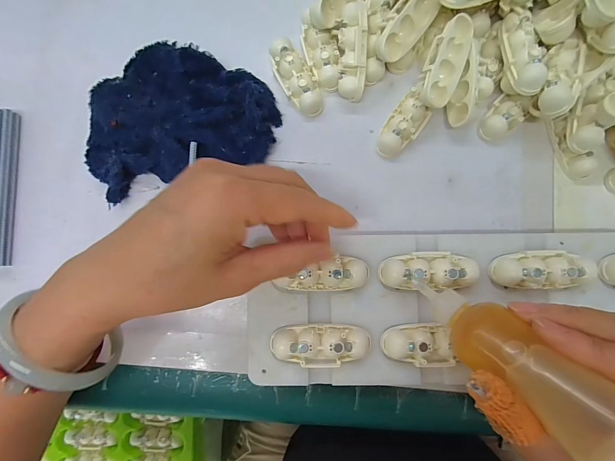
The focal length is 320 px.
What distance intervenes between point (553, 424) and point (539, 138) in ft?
0.658

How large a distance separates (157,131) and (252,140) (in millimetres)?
69

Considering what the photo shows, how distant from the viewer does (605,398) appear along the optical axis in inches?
5.11

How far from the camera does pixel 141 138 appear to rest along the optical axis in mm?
234

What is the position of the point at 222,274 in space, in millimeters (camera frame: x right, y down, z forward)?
(-40, 21, 152)

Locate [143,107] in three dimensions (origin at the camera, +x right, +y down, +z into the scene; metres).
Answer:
(-0.118, -0.089, 0.233)

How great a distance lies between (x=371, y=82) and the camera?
0.245m

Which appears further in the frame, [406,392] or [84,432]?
[84,432]

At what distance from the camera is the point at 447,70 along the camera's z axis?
0.225 meters

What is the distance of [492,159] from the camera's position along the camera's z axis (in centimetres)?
24.3

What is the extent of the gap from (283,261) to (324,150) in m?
0.112

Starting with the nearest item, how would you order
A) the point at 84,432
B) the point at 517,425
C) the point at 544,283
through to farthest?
the point at 517,425
the point at 544,283
the point at 84,432

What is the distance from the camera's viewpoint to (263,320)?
8.56 inches

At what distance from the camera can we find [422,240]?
8.86 inches

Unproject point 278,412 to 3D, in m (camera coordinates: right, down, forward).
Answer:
(-0.021, 0.131, 0.233)

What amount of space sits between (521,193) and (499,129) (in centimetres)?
5.0

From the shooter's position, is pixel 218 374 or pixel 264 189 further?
pixel 218 374

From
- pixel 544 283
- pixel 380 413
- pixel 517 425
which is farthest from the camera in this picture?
pixel 380 413

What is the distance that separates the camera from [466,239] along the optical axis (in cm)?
22.0

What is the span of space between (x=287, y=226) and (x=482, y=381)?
0.125 metres

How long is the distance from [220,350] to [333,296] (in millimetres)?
92

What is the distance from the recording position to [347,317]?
0.716 feet
